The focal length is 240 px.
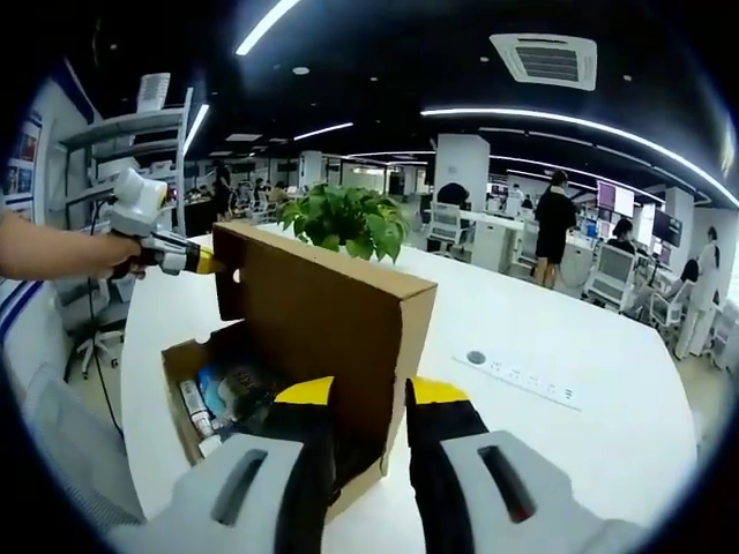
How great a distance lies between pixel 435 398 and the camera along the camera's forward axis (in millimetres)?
84

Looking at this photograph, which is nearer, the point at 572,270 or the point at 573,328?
the point at 573,328

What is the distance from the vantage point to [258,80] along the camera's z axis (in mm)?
2485

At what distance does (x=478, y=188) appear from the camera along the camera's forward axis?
494.4 cm

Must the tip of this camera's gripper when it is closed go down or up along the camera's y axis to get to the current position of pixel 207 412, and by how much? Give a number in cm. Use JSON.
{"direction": "down", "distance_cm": 13.1}

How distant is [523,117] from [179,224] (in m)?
5.315

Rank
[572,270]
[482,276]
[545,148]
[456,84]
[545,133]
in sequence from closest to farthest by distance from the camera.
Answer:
[482,276]
[572,270]
[456,84]
[545,133]
[545,148]

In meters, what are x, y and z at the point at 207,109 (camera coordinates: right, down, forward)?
(-2.975, -3.000, 2.915)

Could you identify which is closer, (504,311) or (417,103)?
(504,311)

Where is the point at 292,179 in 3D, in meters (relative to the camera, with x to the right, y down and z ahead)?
(-2.013, -2.437, 5.765)

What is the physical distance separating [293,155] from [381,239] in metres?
6.059

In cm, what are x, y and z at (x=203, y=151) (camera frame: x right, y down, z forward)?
(-447.1, -326.7, 479.8)

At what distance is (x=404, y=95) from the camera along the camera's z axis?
3225 millimetres

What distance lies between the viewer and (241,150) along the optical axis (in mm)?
5314

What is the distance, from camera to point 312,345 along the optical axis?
0.755 feet

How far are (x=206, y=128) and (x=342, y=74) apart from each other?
370.9cm

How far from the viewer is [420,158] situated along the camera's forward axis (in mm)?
5372

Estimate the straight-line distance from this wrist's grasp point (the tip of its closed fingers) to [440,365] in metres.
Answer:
0.322

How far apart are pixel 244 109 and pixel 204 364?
510.4 cm

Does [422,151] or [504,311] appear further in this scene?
[422,151]

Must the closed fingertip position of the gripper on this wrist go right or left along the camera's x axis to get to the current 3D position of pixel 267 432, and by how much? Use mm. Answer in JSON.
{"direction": "left", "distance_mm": 45}

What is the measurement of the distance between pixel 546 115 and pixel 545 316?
3.919m

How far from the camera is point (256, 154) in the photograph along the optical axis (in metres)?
5.450

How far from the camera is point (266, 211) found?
5353 mm

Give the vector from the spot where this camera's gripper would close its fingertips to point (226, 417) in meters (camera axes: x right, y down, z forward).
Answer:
(-0.183, 0.117, 0.088)

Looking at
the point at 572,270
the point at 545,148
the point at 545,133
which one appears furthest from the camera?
the point at 545,148

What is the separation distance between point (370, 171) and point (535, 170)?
4.168 meters
